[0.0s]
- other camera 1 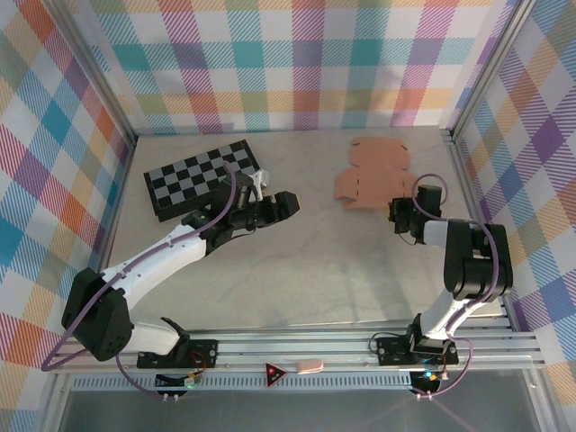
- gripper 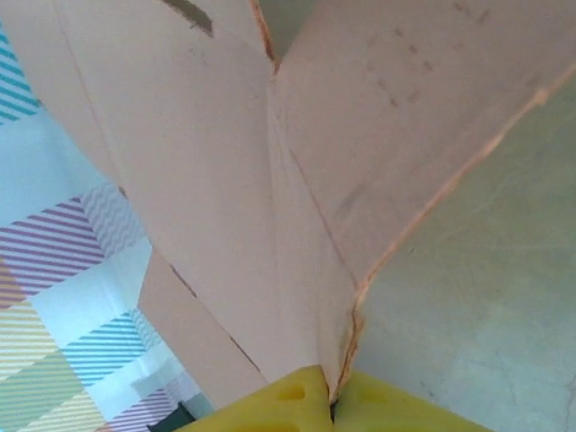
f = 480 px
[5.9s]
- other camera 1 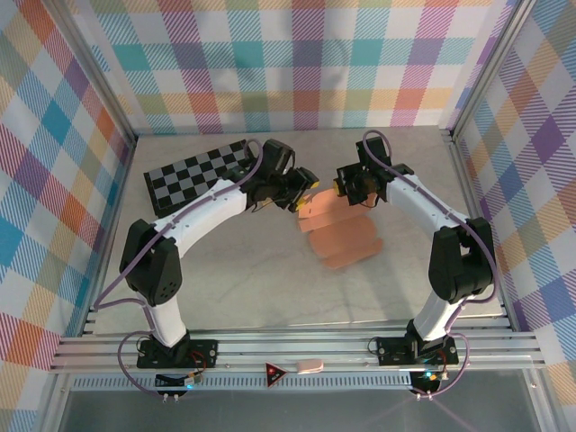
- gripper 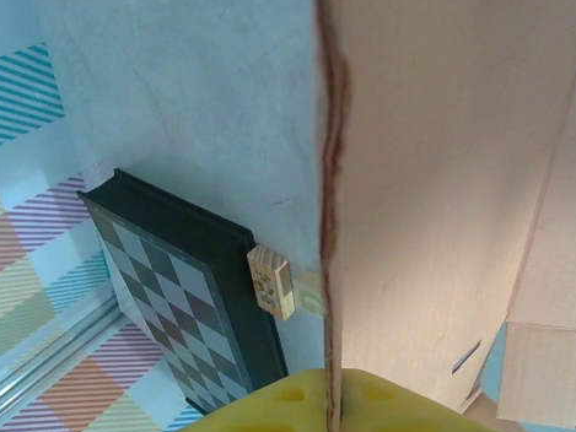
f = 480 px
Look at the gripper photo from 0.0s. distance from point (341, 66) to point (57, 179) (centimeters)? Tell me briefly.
Just about 41.6 cm.
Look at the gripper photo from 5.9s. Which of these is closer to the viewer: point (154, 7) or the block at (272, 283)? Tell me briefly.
Closer: point (154, 7)
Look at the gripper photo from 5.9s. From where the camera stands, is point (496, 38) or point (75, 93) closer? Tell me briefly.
Point (496, 38), I think.
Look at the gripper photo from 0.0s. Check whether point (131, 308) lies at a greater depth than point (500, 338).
yep
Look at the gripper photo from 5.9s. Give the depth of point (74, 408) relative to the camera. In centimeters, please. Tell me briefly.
75.6 cm.
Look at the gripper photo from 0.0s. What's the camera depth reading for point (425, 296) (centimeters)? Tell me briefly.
About 10.7 cm from the camera.
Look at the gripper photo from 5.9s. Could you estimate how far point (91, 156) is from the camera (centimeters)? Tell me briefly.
49.2 cm, roughly.
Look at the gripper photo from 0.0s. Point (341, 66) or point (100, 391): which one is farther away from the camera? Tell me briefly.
It would be point (100, 391).
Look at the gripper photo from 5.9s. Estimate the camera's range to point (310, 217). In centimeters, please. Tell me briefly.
The depth is 30.6 cm.
